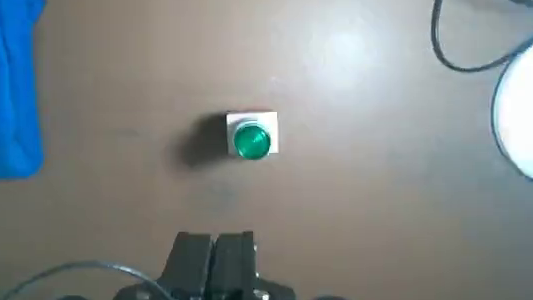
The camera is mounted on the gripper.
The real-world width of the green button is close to 24mm.
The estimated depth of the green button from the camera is 250mm.
